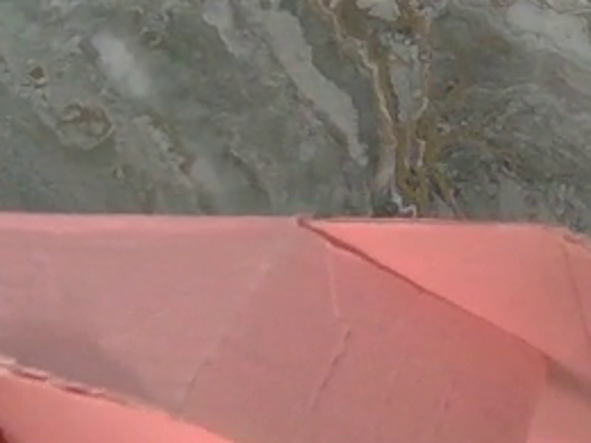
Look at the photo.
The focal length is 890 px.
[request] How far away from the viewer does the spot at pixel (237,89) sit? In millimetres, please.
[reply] 326 millimeters
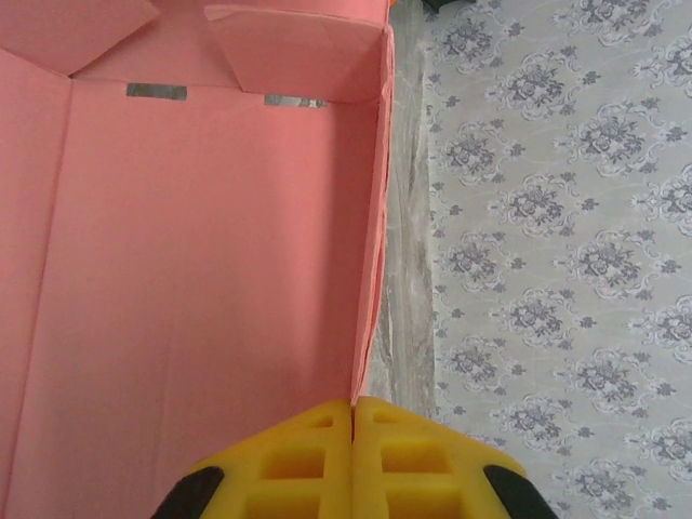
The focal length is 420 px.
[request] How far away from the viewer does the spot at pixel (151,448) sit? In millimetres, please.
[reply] 131 millimeters
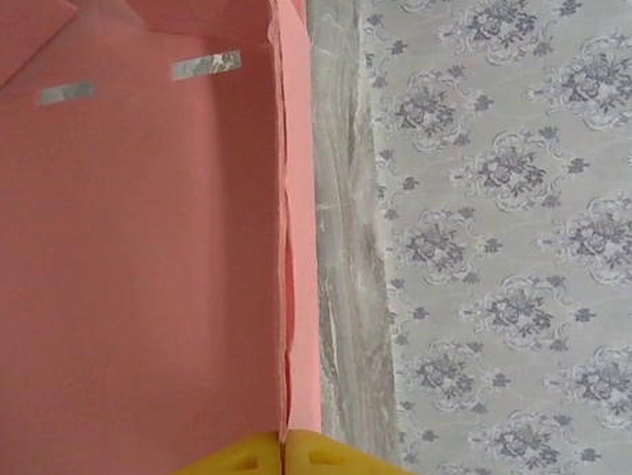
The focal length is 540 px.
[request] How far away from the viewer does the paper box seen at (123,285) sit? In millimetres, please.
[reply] 140 millimeters
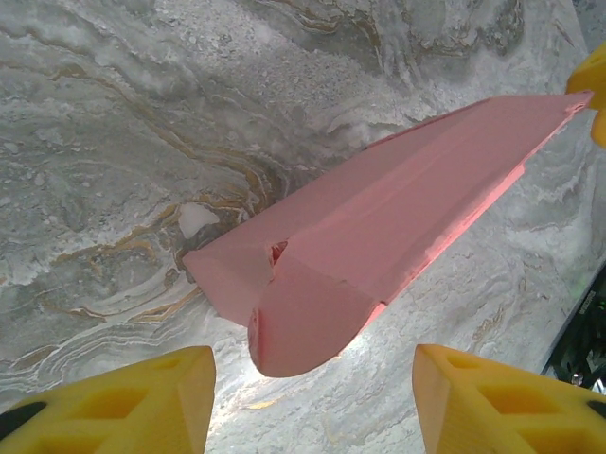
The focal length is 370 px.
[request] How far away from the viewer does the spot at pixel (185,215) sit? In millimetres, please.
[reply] 200 millimeters
